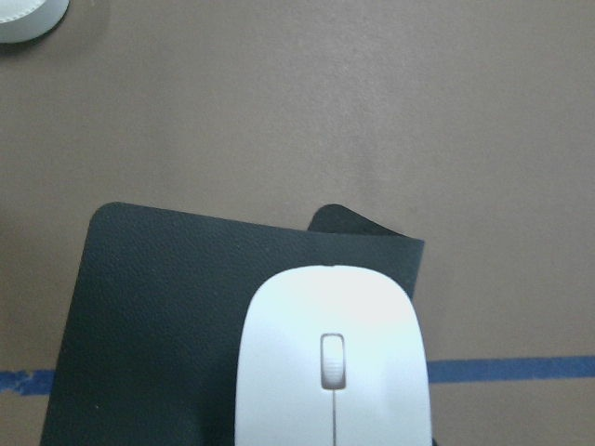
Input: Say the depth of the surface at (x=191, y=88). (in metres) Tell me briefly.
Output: 0.204 meters.
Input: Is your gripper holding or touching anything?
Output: No gripper fingers are in view, and nothing can be seen being held.
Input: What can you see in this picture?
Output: A white computer mouse sits over a dark, flat pad-like piece on a brownish surface crossed by a blue stripe, with part of a pale round object in the top left corner.
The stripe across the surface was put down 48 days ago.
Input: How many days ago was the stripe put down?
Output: 48 days ago
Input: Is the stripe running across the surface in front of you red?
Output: No, the stripe is blue.
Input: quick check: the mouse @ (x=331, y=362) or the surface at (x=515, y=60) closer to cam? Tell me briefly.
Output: The mouse @ (x=331, y=362) is closest.
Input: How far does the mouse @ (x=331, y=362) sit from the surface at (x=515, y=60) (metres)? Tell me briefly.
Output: 0.191 meters or so.
